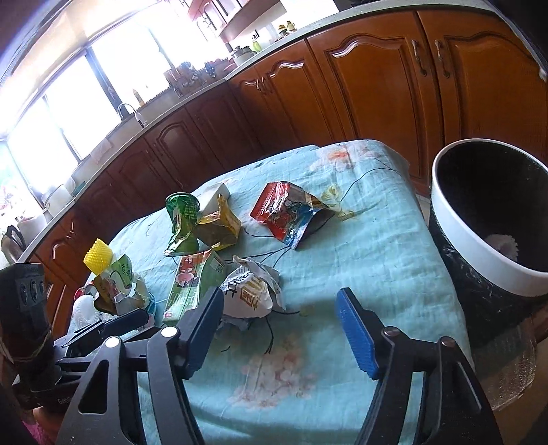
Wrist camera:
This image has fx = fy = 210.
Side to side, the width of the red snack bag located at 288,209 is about 56 millimeters.
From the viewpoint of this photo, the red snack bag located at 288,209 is 210 millimeters away.
